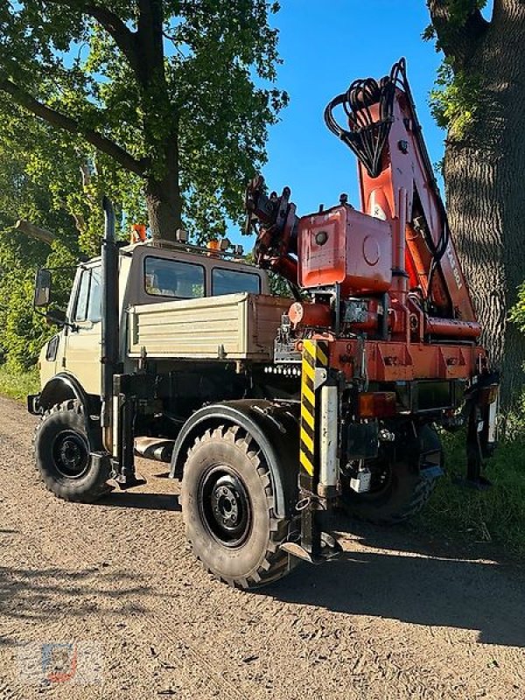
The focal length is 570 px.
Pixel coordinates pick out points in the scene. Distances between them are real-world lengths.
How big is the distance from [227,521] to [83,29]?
12.9 meters

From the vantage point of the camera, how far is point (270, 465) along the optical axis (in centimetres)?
371

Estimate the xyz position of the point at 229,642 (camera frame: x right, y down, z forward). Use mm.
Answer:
(-184, 1645, 3229)

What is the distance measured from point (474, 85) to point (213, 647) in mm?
7330

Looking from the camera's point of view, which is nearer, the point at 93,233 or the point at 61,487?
the point at 61,487

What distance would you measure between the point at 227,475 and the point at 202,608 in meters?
0.88

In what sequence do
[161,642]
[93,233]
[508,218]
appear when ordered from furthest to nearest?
[93,233] → [508,218] → [161,642]

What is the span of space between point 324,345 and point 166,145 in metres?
10.1

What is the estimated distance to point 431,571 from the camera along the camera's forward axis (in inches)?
167

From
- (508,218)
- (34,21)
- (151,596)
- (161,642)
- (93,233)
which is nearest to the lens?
(161,642)

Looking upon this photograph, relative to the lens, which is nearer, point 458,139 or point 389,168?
point 389,168

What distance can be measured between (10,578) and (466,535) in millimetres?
3611

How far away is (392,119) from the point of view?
16.2ft

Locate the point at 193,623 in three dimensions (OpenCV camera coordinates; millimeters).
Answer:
(-411, 1638, 3439)

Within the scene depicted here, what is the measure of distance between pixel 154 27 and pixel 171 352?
10.9 meters

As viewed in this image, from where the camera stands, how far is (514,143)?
7.43 m

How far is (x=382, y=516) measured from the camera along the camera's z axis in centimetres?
517

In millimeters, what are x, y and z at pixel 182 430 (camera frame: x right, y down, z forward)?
(-624, 624, 4477)

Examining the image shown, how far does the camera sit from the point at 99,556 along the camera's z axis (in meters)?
4.45

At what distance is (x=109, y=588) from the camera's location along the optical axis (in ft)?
12.8

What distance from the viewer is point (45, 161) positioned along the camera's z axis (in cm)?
1438

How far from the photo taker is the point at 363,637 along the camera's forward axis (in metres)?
3.30
